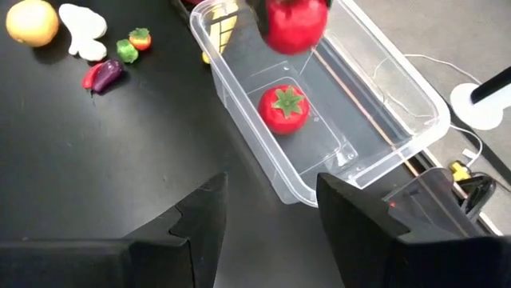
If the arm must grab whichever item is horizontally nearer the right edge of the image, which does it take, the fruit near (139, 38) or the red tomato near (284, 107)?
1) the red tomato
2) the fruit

1

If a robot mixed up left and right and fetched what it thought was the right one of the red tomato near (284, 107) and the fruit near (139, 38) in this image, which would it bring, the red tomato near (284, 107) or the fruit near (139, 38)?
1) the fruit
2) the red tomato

1

